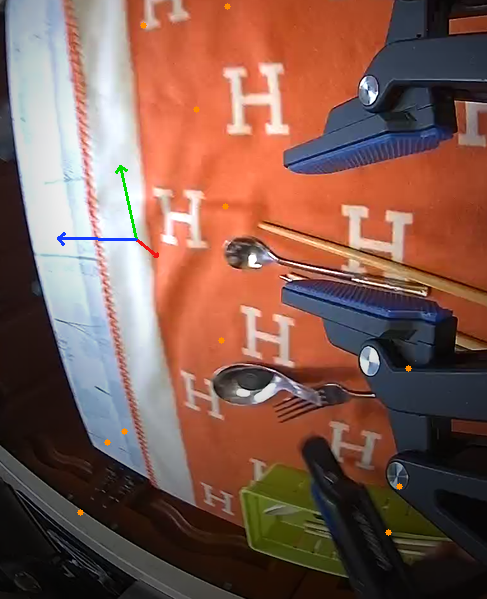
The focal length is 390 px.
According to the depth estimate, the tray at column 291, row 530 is 38.8 centimeters from the camera.
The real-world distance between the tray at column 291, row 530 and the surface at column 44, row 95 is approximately 54.3 centimeters.
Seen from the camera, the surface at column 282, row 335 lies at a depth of 29.5 centimeters.
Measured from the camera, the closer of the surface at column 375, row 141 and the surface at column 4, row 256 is the surface at column 375, row 141.
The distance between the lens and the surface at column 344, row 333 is 9.8 centimeters.
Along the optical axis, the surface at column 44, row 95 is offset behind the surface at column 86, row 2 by 8.0 centimeters.
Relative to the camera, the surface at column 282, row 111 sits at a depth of 22.3 centimeters.
